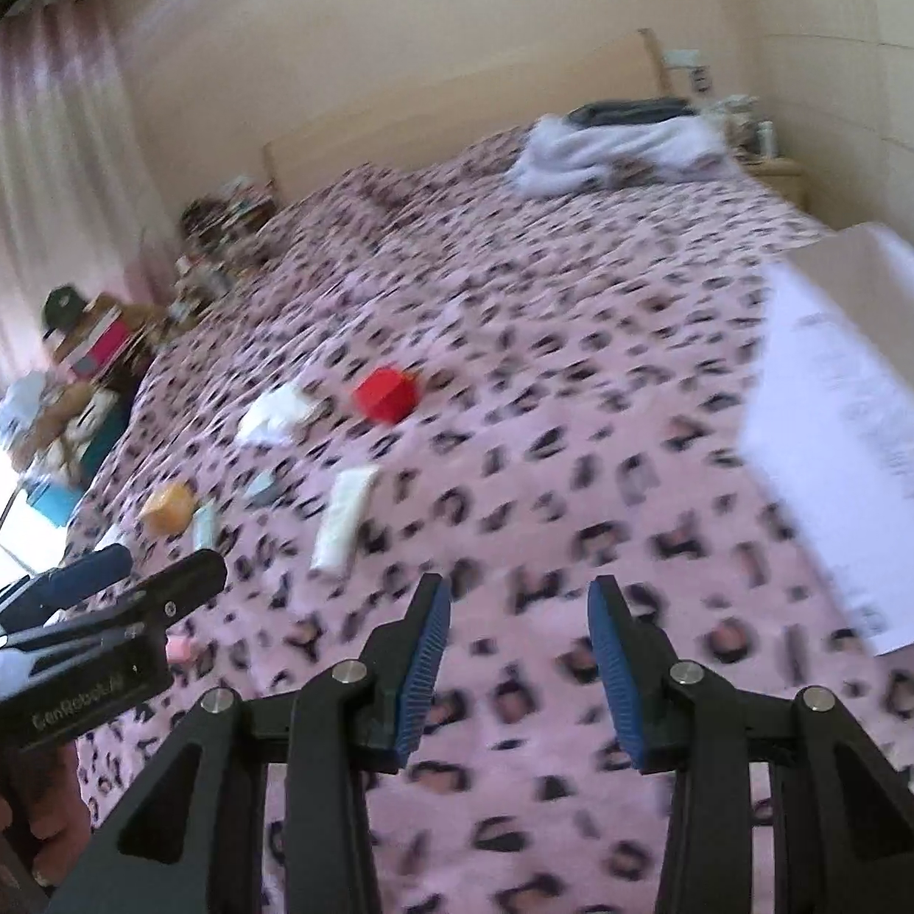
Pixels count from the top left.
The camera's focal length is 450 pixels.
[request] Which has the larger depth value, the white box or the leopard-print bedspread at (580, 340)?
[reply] leopard-print bedspread
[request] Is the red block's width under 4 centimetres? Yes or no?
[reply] no
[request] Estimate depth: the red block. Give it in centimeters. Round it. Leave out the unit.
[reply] 45
